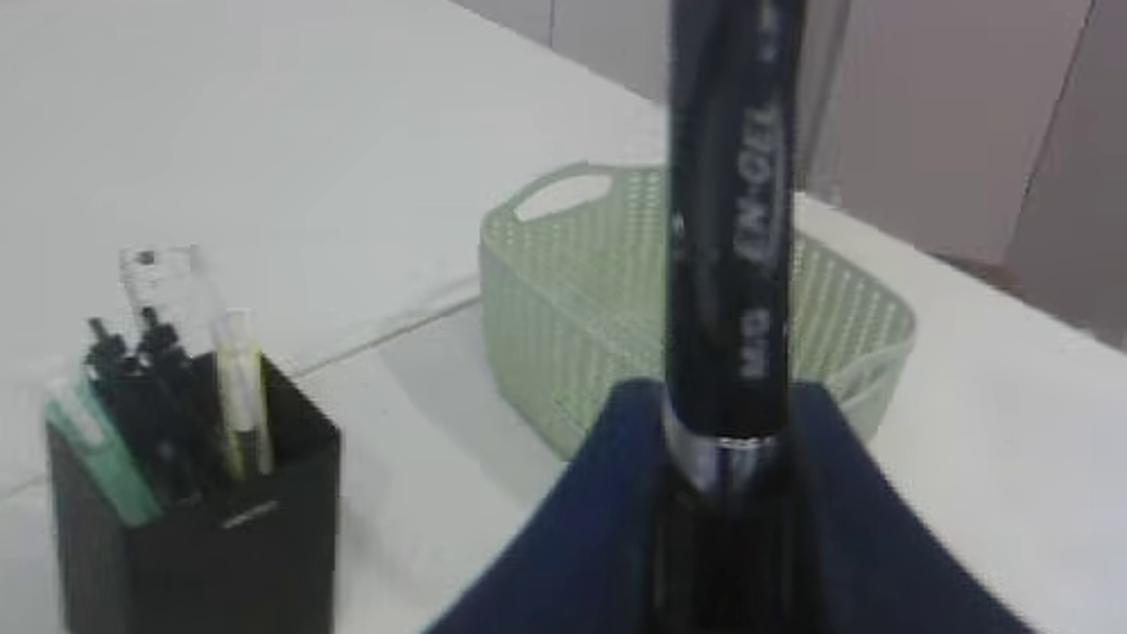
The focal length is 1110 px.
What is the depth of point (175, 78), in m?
0.847
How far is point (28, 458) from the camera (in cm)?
49.2
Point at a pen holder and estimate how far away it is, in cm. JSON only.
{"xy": [207, 598], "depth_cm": 37.1}
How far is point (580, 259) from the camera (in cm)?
61.7
